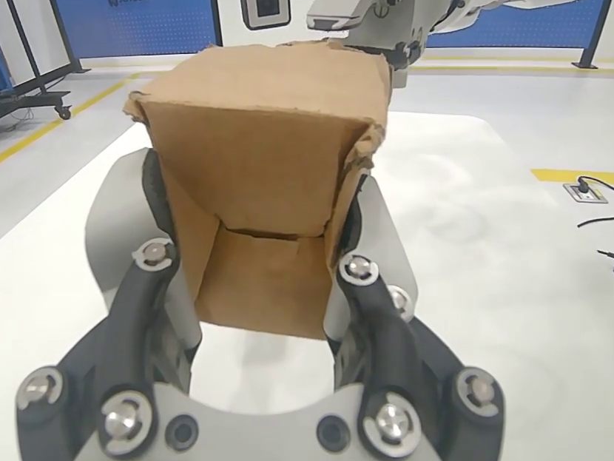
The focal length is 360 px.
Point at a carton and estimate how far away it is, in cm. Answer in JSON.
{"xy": [263, 121], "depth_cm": 10.0}
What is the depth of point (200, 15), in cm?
291.0
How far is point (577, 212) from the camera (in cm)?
124.0
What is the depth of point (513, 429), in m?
0.201
